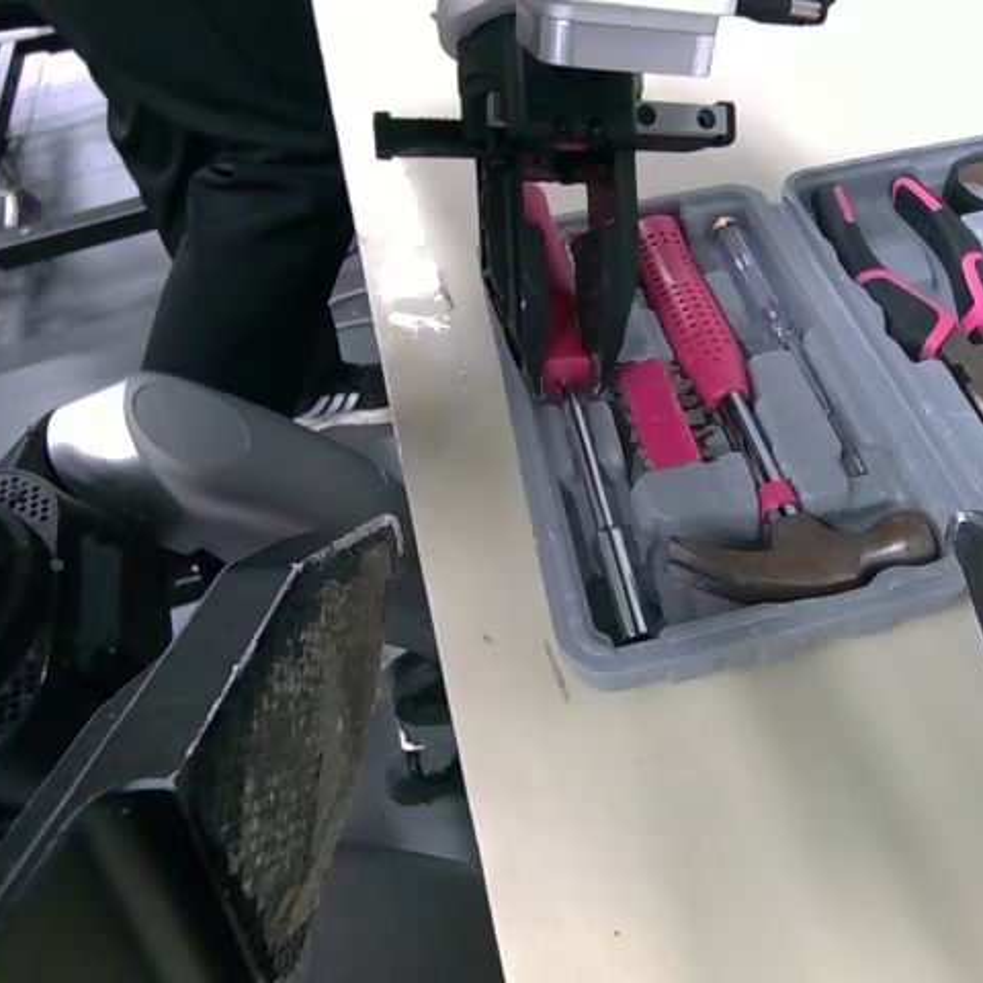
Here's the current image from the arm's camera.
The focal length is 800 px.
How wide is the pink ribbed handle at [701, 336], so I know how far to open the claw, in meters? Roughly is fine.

0.02 m

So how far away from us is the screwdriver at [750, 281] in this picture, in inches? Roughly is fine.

12 in

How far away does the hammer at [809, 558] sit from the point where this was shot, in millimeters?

223 mm

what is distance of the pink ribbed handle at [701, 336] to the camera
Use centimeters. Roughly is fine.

28 cm

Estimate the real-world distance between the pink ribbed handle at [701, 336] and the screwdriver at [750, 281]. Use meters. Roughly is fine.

0.04 m

